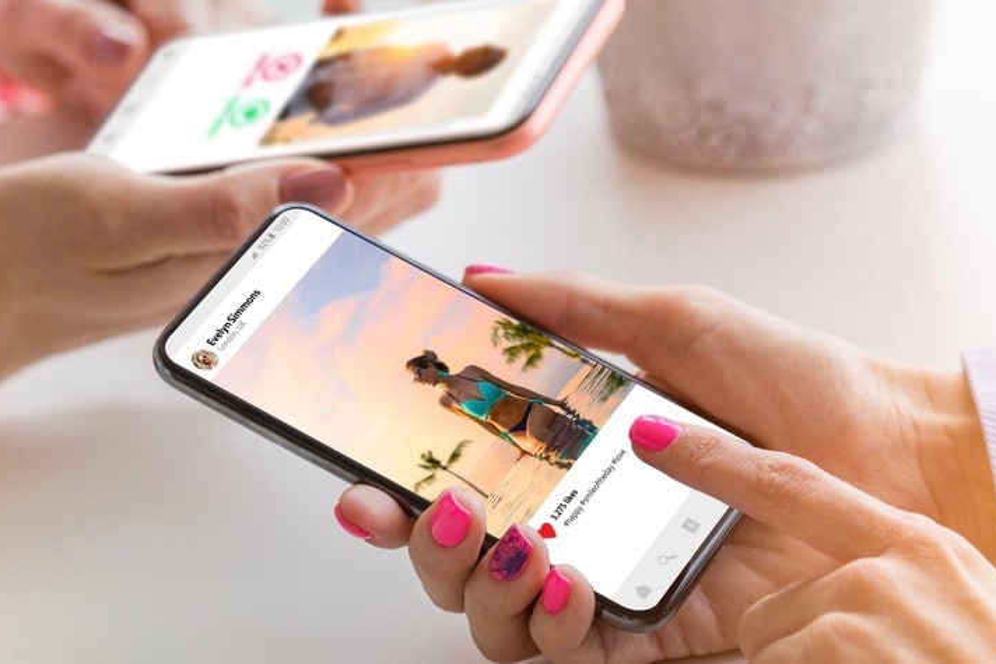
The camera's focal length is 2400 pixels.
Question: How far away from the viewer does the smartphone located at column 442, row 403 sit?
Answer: ~0.606 m

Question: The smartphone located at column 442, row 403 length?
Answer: ~0.143 m

